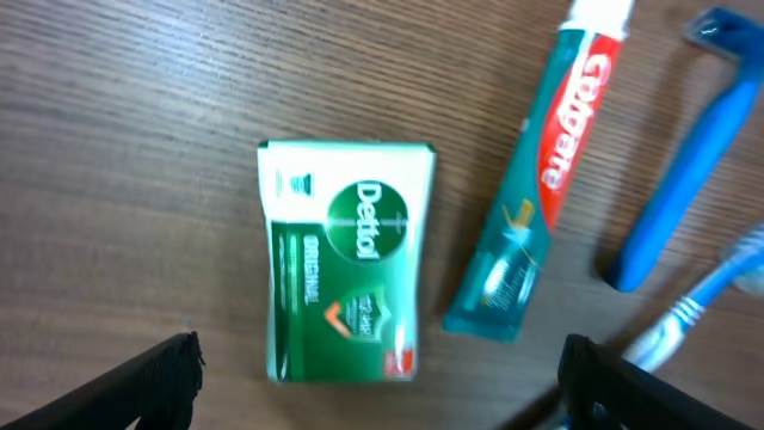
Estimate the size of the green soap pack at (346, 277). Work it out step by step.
Real size ≈ 8.6 cm
Opposite edges: (346, 142), (346, 381)
Size in the image = 381 − 142 = 239 px
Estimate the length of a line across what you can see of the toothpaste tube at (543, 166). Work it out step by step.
Real size ≈ 2.3 cm
Opposite edges: (513, 155), (572, 178)
Size in the image = √((572 − 513)² + (178 − 155)²) = 63 px
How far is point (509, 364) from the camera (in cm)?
18.2
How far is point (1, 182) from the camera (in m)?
0.139
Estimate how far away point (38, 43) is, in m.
0.130
